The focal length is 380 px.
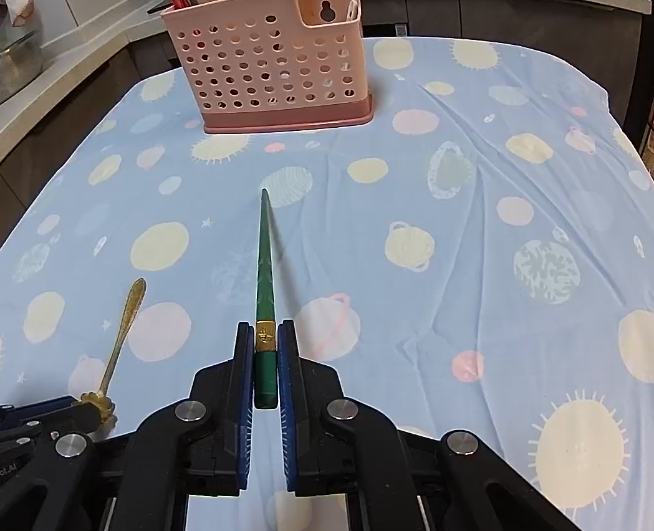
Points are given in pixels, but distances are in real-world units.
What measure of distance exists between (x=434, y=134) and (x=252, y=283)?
0.708 ft

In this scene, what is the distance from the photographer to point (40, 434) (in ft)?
0.445

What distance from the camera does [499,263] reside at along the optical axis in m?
0.240

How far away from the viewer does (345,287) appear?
247 millimetres

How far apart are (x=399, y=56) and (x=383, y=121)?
143 mm

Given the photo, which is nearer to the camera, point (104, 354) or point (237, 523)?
point (237, 523)

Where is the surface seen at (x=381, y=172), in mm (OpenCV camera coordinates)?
(47, -76, 312)

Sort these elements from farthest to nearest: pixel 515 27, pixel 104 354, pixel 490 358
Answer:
1. pixel 515 27
2. pixel 104 354
3. pixel 490 358

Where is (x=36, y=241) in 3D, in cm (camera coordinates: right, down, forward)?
(-30.6, -2.1, 32.6)

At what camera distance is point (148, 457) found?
59 millimetres

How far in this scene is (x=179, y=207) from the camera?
320 millimetres

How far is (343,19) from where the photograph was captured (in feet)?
1.072

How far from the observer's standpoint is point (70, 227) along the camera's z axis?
12.93 inches

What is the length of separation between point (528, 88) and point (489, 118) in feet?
0.330

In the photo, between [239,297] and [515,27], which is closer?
[239,297]

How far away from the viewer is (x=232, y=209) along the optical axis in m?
0.310

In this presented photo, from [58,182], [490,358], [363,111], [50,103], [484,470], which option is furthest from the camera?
[50,103]

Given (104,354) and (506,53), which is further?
(506,53)

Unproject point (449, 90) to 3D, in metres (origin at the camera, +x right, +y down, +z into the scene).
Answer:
(0.142, -0.189, 0.383)

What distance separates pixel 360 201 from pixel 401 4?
647 mm

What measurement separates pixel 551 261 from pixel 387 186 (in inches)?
5.51

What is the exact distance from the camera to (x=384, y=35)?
29.43 inches

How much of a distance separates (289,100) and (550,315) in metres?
0.296
